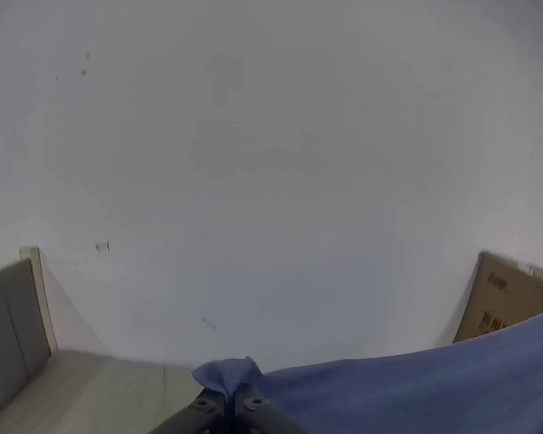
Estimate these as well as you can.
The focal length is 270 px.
Q: How far from the camera would you say the spot at [194, 327] is (mm)?
A: 743 millimetres
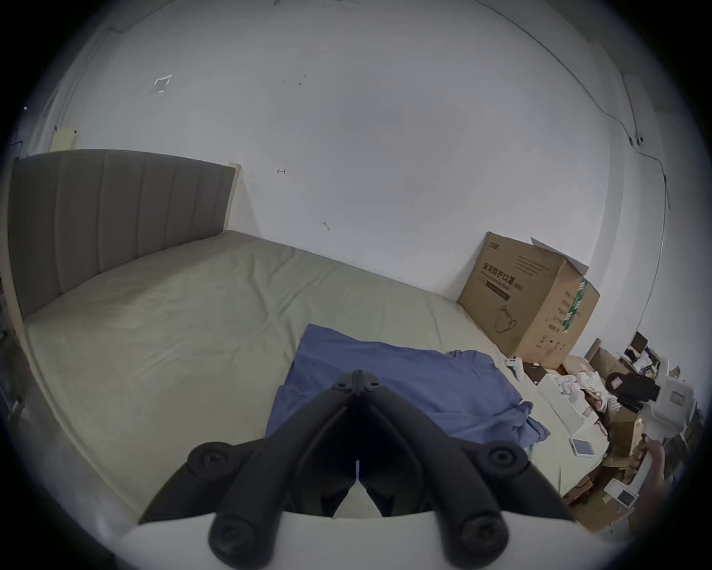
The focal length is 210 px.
Q: How far from the camera would you say the spot at [281, 410] is (mm)?
A: 278 millimetres
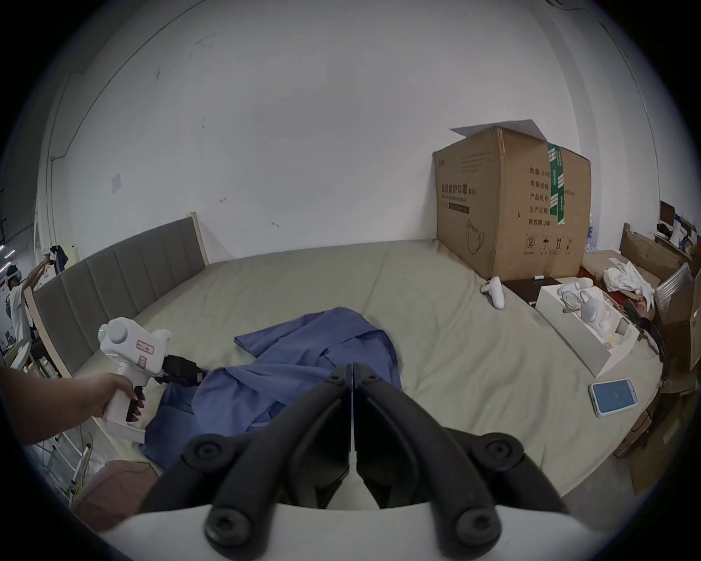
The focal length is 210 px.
Q: How far from the camera would you say the spot at [507, 309] is (mm)?
A: 440 millimetres
